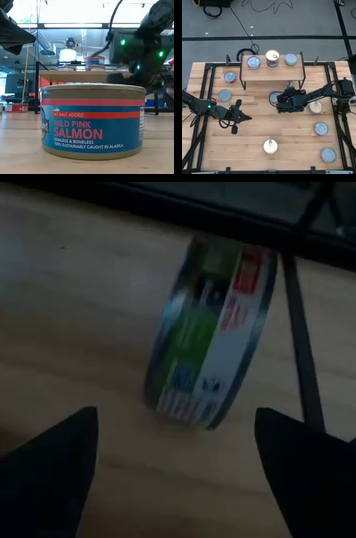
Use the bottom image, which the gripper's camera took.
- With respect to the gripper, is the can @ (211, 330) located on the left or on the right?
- right
